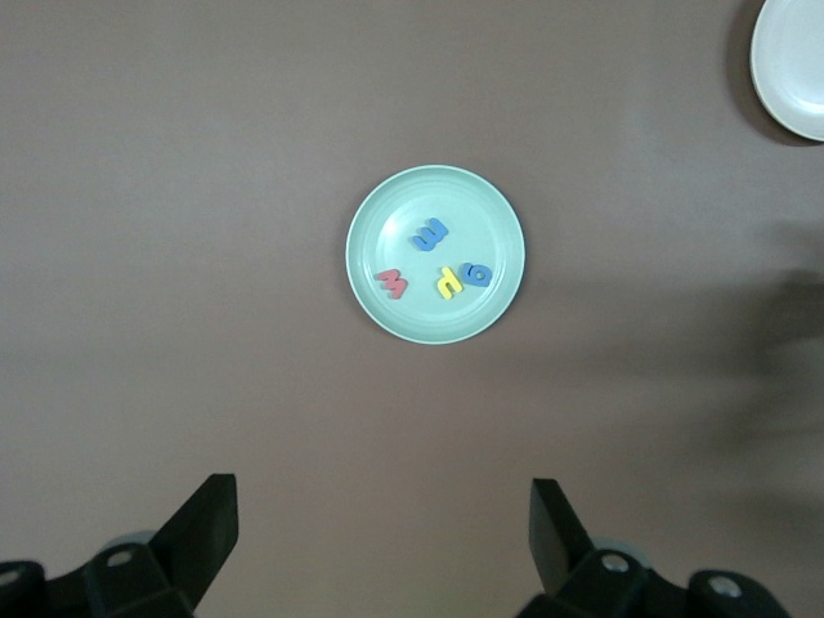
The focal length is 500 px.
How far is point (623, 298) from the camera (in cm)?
58.9
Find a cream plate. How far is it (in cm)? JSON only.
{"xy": [791, 63], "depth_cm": 53.0}
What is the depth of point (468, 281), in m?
0.577
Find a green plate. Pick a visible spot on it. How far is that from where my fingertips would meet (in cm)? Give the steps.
Where the fingertips would meet: pixel (384, 503), depth: about 16.4 cm
Green plate: pixel (385, 213), depth: about 56.7 cm
Forward = object depth - fingertip depth = 56.7 - 16.4 = 40.3 cm
Right of the fingertips: about -2.4 cm
Down from the fingertips: about -17.7 cm
Total distance = sqrt(forward^2 + right^2 + down^2) = sqrt(40.3^2 + (-2.4)^2 + (-17.7)^2) = 44.1 cm
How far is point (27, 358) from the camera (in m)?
0.609
